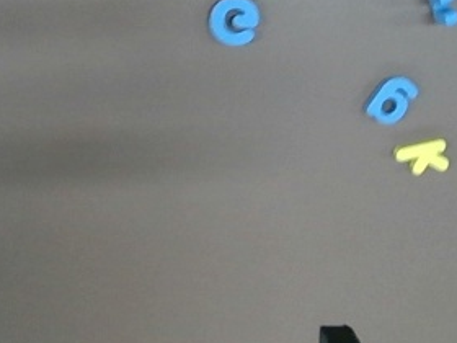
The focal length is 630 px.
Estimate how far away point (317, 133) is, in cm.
43.9
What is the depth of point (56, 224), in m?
0.461
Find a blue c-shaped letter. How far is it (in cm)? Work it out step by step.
Pixel: (232, 15)
Opposite edges: (209, 20), (260, 20)
Size in pixels = 260 - 209 = 51 px
Real size ~ 3.3 cm
Depth = focal length * real size / size in pixels = 630 * 3.3 / 51 = 40.8 cm
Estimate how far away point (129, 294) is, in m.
0.474
